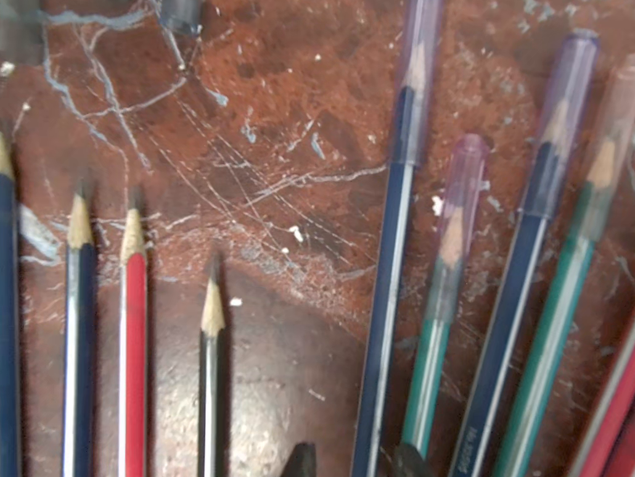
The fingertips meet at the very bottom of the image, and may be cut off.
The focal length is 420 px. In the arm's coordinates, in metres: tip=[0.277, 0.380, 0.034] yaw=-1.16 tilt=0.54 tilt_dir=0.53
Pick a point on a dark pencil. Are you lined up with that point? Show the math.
Dark pencil: pixel (0, 207)
Going straight down, the gripper lands at: (358, 431)
Gap right in the image ~ -0.104 m
Gap up in the image ~ 0.056 m
Image right, in the arm's axes = (cos(yaw), sin(yaw)) = (cos(-1.16), sin(-1.16)) = (0.399, -0.917)
Image up, in the arm's axes = (-sin(yaw), cos(yaw)) = (0.917, 0.399)
Move = gap right * image right + gap up * image up = -0.104 * (0.399, -0.917) + 0.056 * (0.917, 0.399) = (0.010, 0.118) m
Target = tip + move = (0.277, 0.380) + (0.010, 0.118) = (0.287, 0.498) m
Length of the move = sqrt(0.010**2 + 0.118**2) = 0.118 m
Lined up (within 0.02 m)? 0.118 >= 0.02, so no
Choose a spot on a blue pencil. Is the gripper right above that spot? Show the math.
Blue pencil: pixel (580, 47)
Going straight down, the gripper lands at: (358, 431)
Gap right in the image ~ 0.058 m
Gap up in the image ~ 0.095 m
Image right, in the arm's axes = (cos(yaw), sin(yaw)) = (cos(-1.16), sin(-1.16)) = (0.399, -0.917)
Image up, in the arm's axes = (-sin(yaw), cos(yaw)) = (0.917, 0.399)
Move = gap right * image right + gap up * image up = 0.058 * (0.399, -0.917) + 0.095 * (0.917, 0.399) = (0.110, -0.015) m
Target = tip + move = (0.277, 0.380) + (0.110, -0.015) = (0.387, 0.365) m
Length of the move = sqrt(0.110**2 + (-0.015)**2) = 0.111 m
Lined up (within 0.02 m)? 0.111 >= 0.02, so no
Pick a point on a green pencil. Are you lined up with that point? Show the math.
Green pencil: pixel (621, 104)
Going straight down, the gripper lands at: (358, 431)
Gap right in the image ~ 0.069 m
Gap up in the image ~ 0.082 m
Image right, in the arm's axes = (cos(yaw), sin(yaw)) = (cos(-1.16), sin(-1.16)) = (0.399, -0.917)
Image up, in the arm's axes = (-sin(yaw), cos(yaw)) = (0.917, 0.399)
Move = gap right * image right + gap up * image up = 0.069 * (0.399, -0.917) + 0.082 * (0.917, 0.399) = (0.103, -0.031) m
Target = tip + move = (0.277, 0.380) + (0.103, -0.031) = (0.380, 0.349) m
Length of the move = sqrt(0.103**2 + (-0.031)**2) = 0.108 m
Lined up (within 0.02 m)? 0.108 >= 0.02, so no
